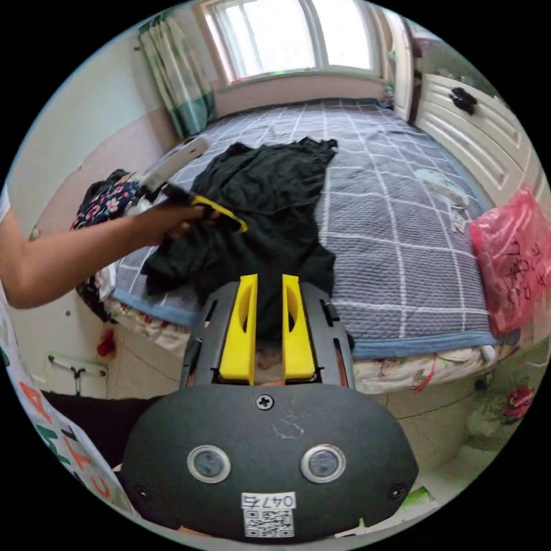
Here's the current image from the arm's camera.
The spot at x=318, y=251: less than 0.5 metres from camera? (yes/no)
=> yes
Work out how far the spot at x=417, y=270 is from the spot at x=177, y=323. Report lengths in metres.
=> About 0.515 metres apart.
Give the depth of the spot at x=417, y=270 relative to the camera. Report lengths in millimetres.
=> The camera is 256 millimetres from the spot at x=417, y=270.
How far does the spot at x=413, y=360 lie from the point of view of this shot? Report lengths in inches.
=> 8.0 inches, roughly.
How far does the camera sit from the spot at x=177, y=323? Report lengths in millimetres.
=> 299 millimetres or so.
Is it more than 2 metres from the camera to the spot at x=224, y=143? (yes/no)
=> no
